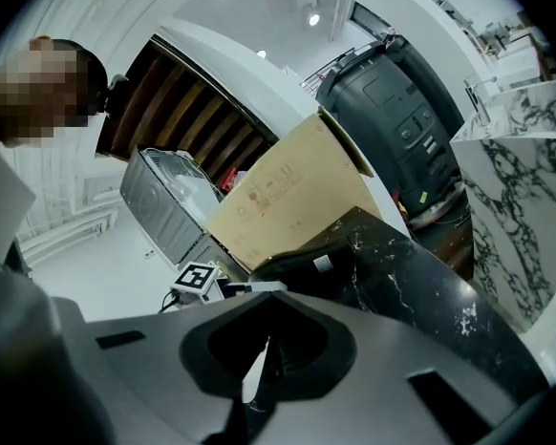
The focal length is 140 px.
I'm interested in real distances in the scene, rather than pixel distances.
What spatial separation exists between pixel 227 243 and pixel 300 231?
10.61 inches

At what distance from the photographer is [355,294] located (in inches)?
7.48

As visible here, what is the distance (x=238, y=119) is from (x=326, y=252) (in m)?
2.087

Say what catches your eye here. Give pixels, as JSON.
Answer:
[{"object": "person", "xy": [37, 94]}]

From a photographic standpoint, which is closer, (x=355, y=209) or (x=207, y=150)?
(x=355, y=209)

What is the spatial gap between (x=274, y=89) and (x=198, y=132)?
1473 millimetres

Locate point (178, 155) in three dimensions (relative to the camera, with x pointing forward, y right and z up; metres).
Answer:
(1.068, -0.898, 0.610)

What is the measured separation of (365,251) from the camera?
246mm

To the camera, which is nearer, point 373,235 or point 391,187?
point 373,235

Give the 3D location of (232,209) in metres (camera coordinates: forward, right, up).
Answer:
(0.446, -0.145, 0.041)

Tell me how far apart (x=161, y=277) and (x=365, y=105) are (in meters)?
3.215

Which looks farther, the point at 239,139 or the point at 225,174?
the point at 225,174

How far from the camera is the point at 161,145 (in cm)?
133.1

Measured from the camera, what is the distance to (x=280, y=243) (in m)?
0.486

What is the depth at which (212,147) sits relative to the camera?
5.762 ft

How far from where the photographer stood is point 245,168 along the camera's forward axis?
7.996 ft

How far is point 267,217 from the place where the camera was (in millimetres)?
446

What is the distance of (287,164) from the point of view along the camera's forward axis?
0.376 m
